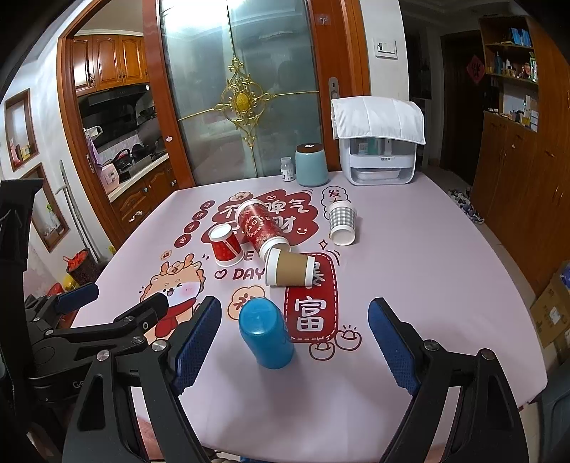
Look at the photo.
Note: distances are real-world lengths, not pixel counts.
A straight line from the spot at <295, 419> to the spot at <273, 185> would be 0.733 m long.
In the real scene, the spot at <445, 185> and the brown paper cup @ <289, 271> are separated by 2.913 m, point to point.
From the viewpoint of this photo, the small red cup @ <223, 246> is 0.452 m away.
